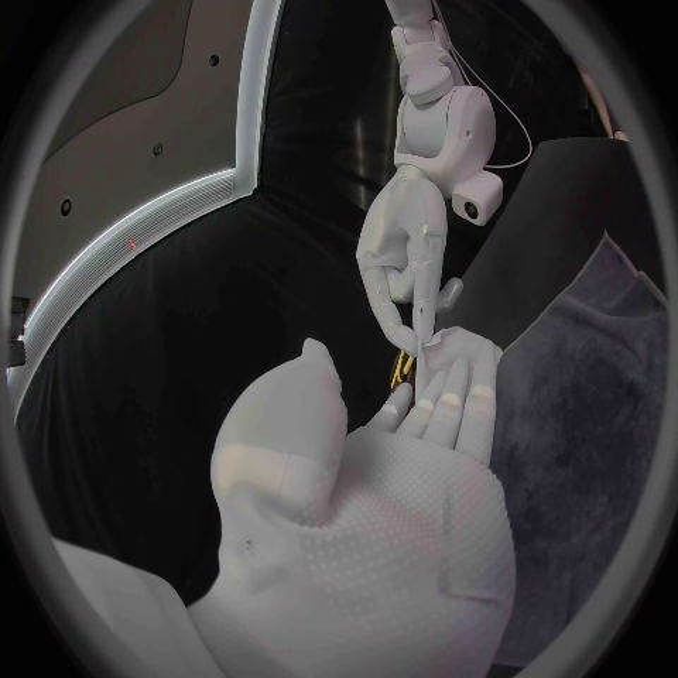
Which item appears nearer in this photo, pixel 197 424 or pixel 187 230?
pixel 197 424

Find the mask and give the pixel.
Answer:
(464, 343)

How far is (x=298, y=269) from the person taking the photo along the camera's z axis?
1014 millimetres

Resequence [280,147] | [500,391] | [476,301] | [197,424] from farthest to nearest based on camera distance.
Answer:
[280,147]
[197,424]
[476,301]
[500,391]

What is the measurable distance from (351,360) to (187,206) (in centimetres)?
131.8

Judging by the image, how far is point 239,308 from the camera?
82.4 centimetres

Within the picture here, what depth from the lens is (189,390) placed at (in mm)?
609

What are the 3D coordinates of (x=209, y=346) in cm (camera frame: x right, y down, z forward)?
(-56.2, 2.1, 70.8)

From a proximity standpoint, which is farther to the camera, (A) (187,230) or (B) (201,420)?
(A) (187,230)

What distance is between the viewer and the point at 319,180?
105.5cm

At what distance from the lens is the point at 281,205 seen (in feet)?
3.99

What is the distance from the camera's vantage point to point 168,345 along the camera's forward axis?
0.64 meters

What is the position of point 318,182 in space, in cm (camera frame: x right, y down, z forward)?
(-14.5, -80.9, 106.8)

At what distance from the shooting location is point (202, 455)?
0.53 meters

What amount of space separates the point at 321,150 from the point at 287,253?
0.57 metres

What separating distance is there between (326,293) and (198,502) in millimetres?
931

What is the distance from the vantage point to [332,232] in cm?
119.5

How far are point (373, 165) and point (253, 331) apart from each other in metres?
0.94
